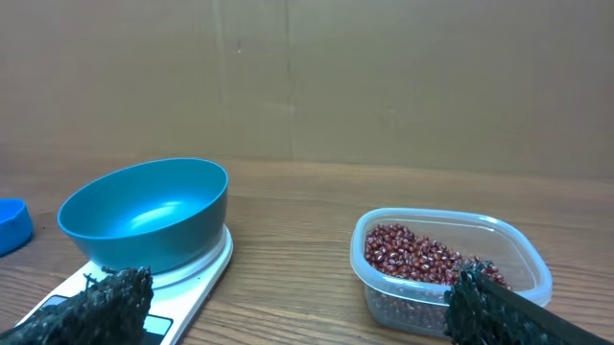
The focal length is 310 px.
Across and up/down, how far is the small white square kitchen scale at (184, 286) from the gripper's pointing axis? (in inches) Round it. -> Left 5 inches and down 7 inches.
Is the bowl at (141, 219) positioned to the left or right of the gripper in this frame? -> Left.
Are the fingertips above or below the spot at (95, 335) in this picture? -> Above.
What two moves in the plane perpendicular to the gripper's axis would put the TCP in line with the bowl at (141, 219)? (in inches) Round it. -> Left 8 inches and down 6 inches.
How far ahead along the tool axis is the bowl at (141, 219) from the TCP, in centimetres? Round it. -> ~25 centimetres.
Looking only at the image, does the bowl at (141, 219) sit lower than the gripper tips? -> No.
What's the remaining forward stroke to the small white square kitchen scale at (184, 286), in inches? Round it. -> ~7 inches.
